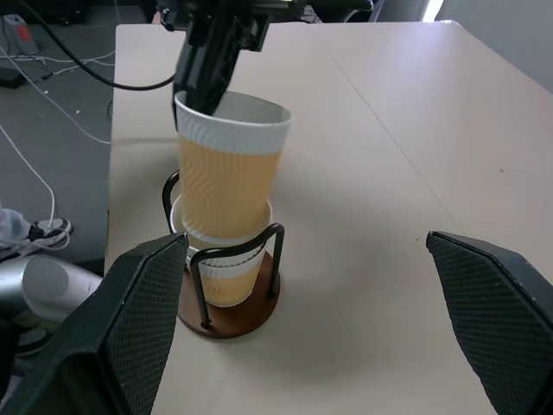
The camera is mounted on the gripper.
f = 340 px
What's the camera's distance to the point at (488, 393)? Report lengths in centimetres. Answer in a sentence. Measured from the camera, the point at (488, 393) is 7.5 centimetres away.
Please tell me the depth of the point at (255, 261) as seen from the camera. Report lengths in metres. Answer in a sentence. The point at (255, 261) sits 0.261 metres from the camera.
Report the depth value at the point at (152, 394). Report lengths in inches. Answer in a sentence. Along the camera's viewing axis, the point at (152, 394) is 2.9 inches out.
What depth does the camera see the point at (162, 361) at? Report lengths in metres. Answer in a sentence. In this image, the depth of the point at (162, 361) is roughly 0.079 metres.
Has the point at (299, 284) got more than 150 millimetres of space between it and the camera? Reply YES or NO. YES
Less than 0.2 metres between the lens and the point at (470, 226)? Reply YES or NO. NO
